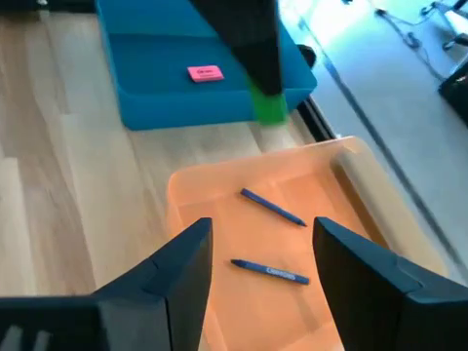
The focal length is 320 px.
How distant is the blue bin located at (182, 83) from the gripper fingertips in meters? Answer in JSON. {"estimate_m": 0.370}
